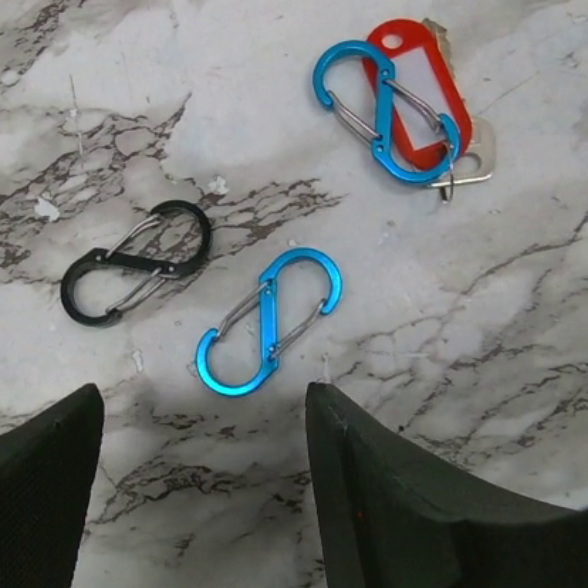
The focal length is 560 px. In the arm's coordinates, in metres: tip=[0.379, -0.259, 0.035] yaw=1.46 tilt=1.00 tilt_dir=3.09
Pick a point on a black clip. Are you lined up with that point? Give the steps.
Black clip: pixel (101, 259)
Where the gripper would land if it went straight down: (211, 396)
Offset right in the image ≈ -0.033 m
Offset up in the image ≈ 0.041 m
Image right, in the arm's axes = (cos(yaw), sin(yaw)) = (cos(1.46), sin(1.46)) = (0.111, 0.994)
Image up, in the arm's axes = (-sin(yaw), cos(yaw)) = (-0.994, 0.111)
Move = offset right * image right + offset up * image up = -0.033 * (0.111, 0.994) + 0.041 * (-0.994, 0.111) = (-0.044, -0.028) m
Target = tip + move = (0.379, -0.259) + (-0.044, -0.028) = (0.335, -0.287) m
Distance to move = sqrt((-0.044)^2 + (-0.028)^2) = 0.052 m
Lined up (within 0.02 m)? 0.052 >= 0.02, so no
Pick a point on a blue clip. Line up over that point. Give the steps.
Blue clip: pixel (264, 294)
Where the gripper would land if it went straight down: (211, 396)
Offset right in the image ≈ 0.017 m
Offset up in the image ≈ 0.029 m
Image right, in the arm's axes = (cos(yaw), sin(yaw)) = (cos(1.46), sin(1.46)) = (0.111, 0.994)
Image up, in the arm's axes = (-sin(yaw), cos(yaw)) = (-0.994, 0.111)
Move = offset right * image right + offset up * image up = 0.017 * (0.111, 0.994) + 0.029 * (-0.994, 0.111) = (-0.027, 0.020) m
Target = tip + move = (0.379, -0.259) + (-0.027, 0.020) = (0.352, -0.239) m
Distance to move = sqrt((-0.027)^2 + 0.020^2) = 0.034 m
Lined up already (within 0.02 m)? 0.034 >= 0.02, so no
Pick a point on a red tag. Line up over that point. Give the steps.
Red tag: pixel (406, 41)
Where the gripper would land if it went straight down: (211, 396)
Offset right in the image ≈ 0.061 m
Offset up in the image ≈ 0.105 m
Image right, in the arm's axes = (cos(yaw), sin(yaw)) = (cos(1.46), sin(1.46)) = (0.111, 0.994)
Image up, in the arm's axes = (-sin(yaw), cos(yaw)) = (-0.994, 0.111)
Move = offset right * image right + offset up * image up = 0.061 * (0.111, 0.994) + 0.105 * (-0.994, 0.111) = (-0.098, 0.072) m
Target = tip + move = (0.379, -0.259) + (-0.098, 0.072) = (0.281, -0.187) m
Distance to move = sqrt((-0.098)^2 + 0.072^2) = 0.122 m
Lined up already (within 0.02 m)? 0.122 >= 0.02, so no
